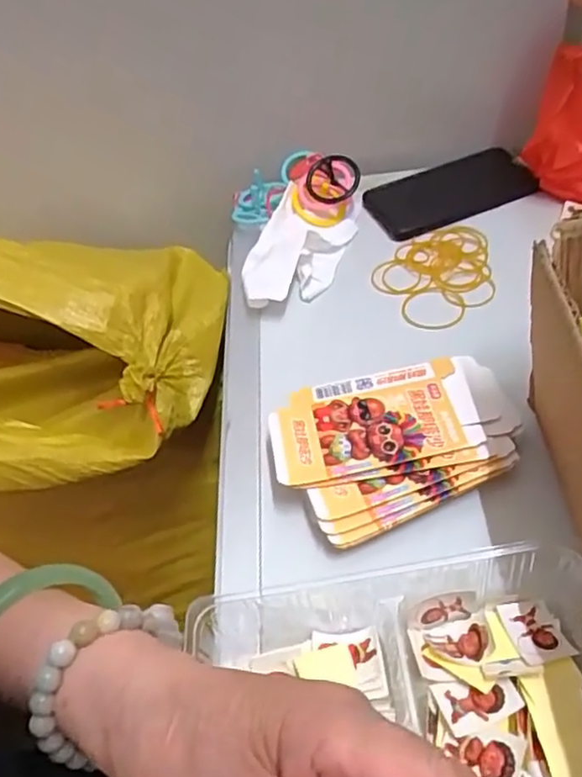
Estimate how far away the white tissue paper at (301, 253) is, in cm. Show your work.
Opposite edges: (297, 188), (245, 299)
Real size parallel to the image plane: about 10.8 cm
Apparent size = sqrt((297 - 245)^2 + (299 - 188)^2) = 123 px
Focal length: about 640 px
Depth = focal length * real size / apparent size = 640 * 10.8 / 123 = 56.2 cm
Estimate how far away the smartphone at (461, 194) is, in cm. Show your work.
Opposite edges: (374, 219), (527, 168)
Real size parallel to the image plane: about 15.5 cm
Apparent size = sqrt((527 - 374)^2 + (219 - 168)^2) = 161 px
Depth = focal length * real size / apparent size = 640 * 15.5 / 161 = 61.6 cm
